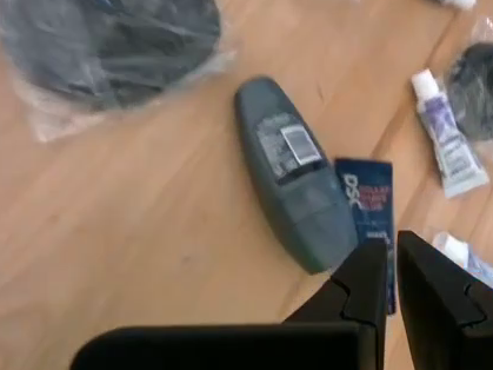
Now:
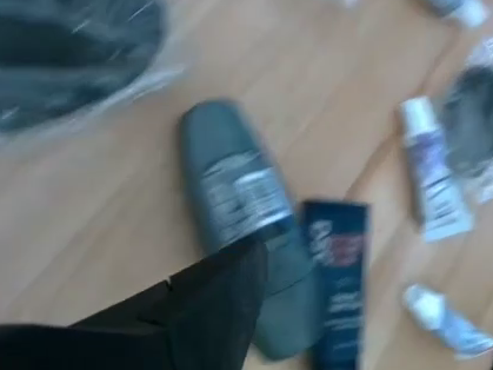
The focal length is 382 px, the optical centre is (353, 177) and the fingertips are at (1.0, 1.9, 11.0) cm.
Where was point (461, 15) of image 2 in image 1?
[456, 0]
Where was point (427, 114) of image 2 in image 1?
[434, 83]
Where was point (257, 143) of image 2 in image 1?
[293, 106]
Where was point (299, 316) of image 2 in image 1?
[337, 233]
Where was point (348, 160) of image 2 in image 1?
[370, 125]
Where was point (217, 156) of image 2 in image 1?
[264, 115]
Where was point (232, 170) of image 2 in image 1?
[277, 124]
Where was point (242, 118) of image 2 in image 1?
[280, 90]
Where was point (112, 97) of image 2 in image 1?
[187, 77]
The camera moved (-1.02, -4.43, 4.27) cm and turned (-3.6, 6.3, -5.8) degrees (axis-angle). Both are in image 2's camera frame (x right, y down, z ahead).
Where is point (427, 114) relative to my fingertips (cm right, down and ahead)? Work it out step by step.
Same point in image 1: (434, 83)
Lens distortion: small
Corrected for the turn = (434, 83) rotated by (3.6, -6.3, 5.8) degrees = (402, 66)
Disparity in y = 66 - 114 = -48 px
Pixels from centre = 66 - 177 = -111 px
Depth = (focal length × move down - pixels from centre × move ahead) / disparity = (382 × (-4.43) - (-111) × 4.27) / (-48) = (-1692.26 - (-473.97)) / (-48) = -1218.29 / (-48) = 25.4 cm
Right of the camera = (x - centre x) × depth / focal length = (427 - 353) × 25.4 / 382 = 4.9 cm
Down from the camera = (y - centre y) × depth / focal length = (114 - 177) × 25.4 / 382 = -4.2 cm
From the fingertips = (right, down, depth) - fingertips = (4.9, -4.2, 25.4) - (1.0, 1.9, 11.0) = (3.9, -6.1, 14.4) cm
Is that point where the fingertips would close? no
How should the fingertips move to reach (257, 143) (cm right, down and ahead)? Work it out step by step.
Same point in image 1: (293, 106)
Lens distortion: small
Corrected for the turn = (293, 106) rotated by (3.6, -6.3, 5.8) degrees = (257, 71)
Disparity in y = 71 - 143 = -72 px
Pixels from centre = 71 - 177 = -106 px
Depth = (focal length × move down - pixels from centre × move ahead) / disparity = (382 × (-4.43) - (-106) × 4.27) / (-72) = (-1692.26 - (-452.62)) / (-72) = -1239.64 / (-72) = 17.2 cm
Right of the camera = (x - centre x) × depth / focal length = (257 - 353) × 17.2 / 382 = -4.3 cm
Down from the camera = (y - centre y) × depth / focal length = (143 - 177) × 17.2 / 382 = -1.5 cm
From the fingertips = (right, down, depth) - fingertips = (-4.3, -1.5, 17.2) - (1.0, 1.9, 11.0) = (-5.3, -3.4, 6.2) cm
Is that point where the fingertips would close? no
